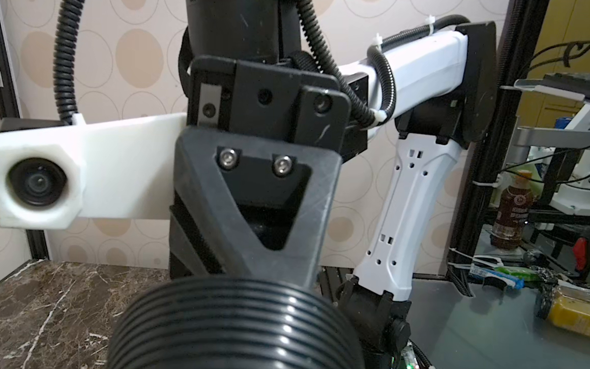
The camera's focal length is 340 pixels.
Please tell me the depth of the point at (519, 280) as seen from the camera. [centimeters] Around 80.7cm.
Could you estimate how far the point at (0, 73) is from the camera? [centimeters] Around 65.3cm.
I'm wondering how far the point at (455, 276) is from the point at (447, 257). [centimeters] Around 4.3cm.
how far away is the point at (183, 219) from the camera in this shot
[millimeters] Around 132mm.
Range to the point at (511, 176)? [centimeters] Around 96.4cm.
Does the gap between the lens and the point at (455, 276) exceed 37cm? Yes.
